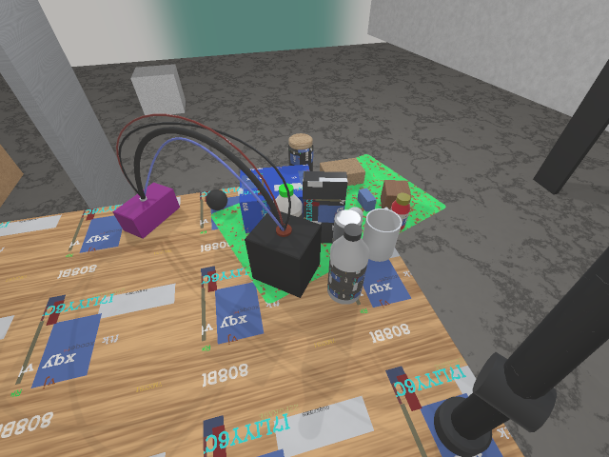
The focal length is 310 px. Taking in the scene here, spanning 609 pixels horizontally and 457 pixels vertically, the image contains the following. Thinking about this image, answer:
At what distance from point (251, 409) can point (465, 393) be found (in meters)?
0.337

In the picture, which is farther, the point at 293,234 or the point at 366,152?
the point at 366,152

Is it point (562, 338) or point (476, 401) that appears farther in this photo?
point (476, 401)

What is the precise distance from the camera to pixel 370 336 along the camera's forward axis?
0.552m

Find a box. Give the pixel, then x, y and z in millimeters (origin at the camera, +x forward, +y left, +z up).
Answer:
(324, 199), at (621, -40, 59)

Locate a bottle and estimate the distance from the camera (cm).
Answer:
(402, 208), 69.7 cm

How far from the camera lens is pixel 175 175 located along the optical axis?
7.516 ft

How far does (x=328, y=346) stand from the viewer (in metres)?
0.540

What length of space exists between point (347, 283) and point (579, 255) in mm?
1877

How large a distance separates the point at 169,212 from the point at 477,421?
2.425 feet

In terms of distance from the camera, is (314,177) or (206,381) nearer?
(206,381)

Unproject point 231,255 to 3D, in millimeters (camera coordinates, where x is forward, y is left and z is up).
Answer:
(690, 164, -61)

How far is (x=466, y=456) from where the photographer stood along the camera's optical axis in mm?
418

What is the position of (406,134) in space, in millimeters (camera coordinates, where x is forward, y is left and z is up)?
(2717, -910, 834)

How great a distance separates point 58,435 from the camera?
0.447 meters

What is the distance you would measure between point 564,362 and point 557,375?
2.0 cm

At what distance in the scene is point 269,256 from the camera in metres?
0.558

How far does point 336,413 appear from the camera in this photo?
465mm

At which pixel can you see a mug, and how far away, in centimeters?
(382, 239), 62.5 centimeters

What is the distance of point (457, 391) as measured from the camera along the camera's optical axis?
48.6 centimetres
